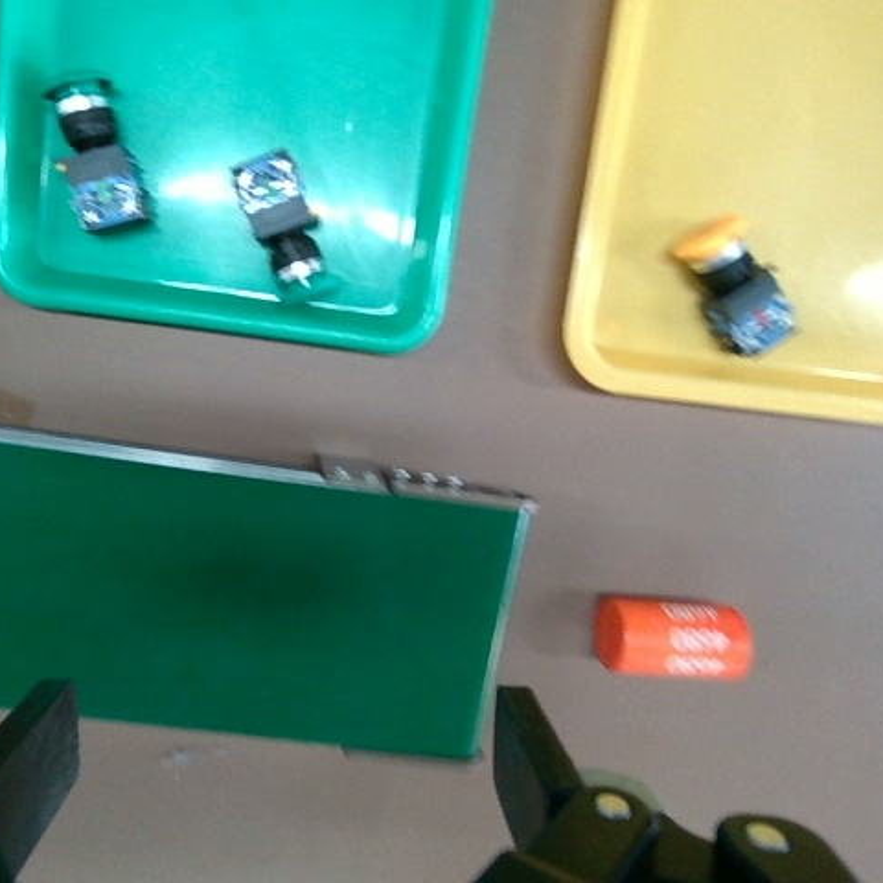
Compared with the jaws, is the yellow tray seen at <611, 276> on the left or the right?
Right.

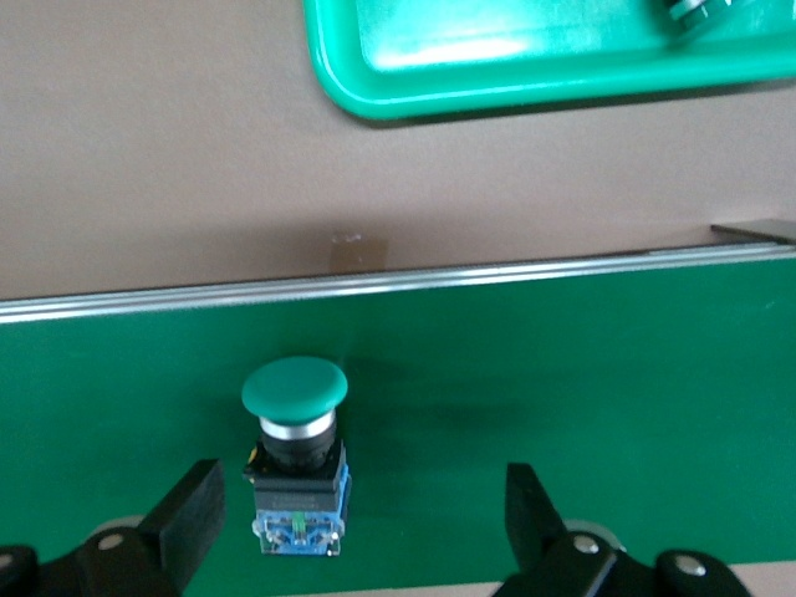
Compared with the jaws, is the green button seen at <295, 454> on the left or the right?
Left.

